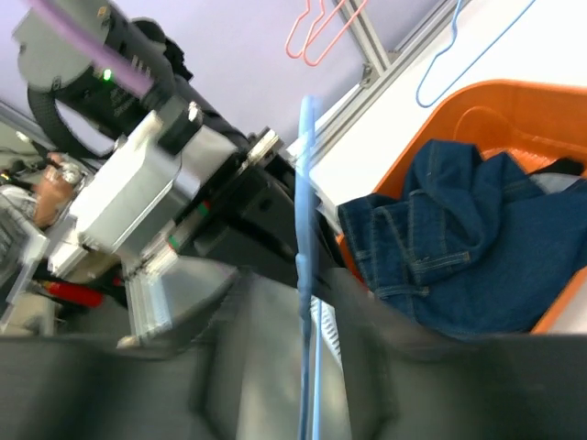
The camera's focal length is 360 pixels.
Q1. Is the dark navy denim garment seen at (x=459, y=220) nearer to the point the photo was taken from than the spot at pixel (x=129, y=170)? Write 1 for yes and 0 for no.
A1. 0

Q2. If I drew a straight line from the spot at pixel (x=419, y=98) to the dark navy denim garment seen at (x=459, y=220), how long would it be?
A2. 19.8 in

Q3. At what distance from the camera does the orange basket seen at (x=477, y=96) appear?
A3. 21.1 in

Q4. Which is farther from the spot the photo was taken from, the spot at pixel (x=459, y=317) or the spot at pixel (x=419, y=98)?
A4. the spot at pixel (x=419, y=98)

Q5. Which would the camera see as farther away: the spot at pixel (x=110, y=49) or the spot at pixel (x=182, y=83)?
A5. the spot at pixel (x=182, y=83)

